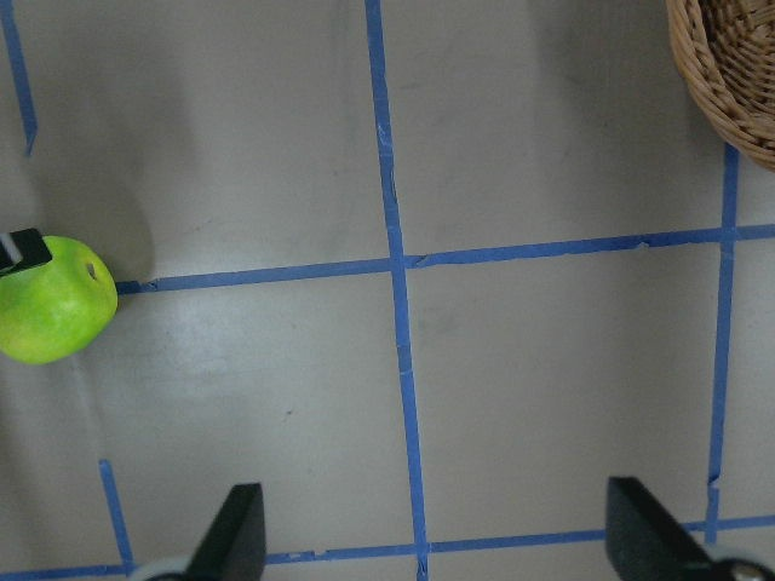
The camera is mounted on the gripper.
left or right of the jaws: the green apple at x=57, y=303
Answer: left
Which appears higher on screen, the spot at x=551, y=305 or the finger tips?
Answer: The spot at x=551, y=305.
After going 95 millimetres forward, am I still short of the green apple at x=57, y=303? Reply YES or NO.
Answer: YES.
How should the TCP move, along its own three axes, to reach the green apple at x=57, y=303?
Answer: Left 218 millimetres, up 29 millimetres, forward 190 millimetres.
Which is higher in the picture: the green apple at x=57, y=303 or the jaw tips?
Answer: The green apple at x=57, y=303.
